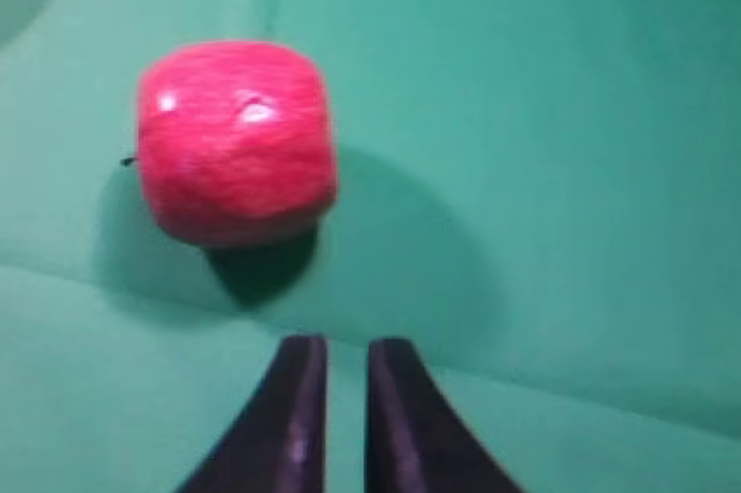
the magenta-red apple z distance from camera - 27.7 cm
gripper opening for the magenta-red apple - 6.6 cm
